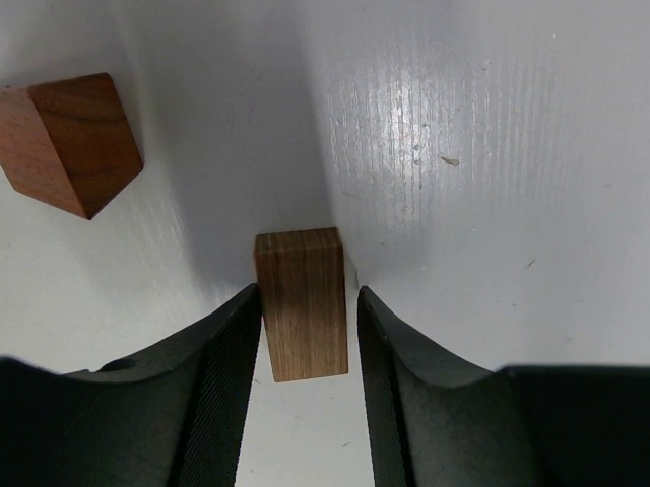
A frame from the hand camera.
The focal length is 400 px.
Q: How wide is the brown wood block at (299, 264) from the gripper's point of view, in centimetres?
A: 3.0 cm
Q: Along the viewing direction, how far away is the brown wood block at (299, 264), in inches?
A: 5.3 in
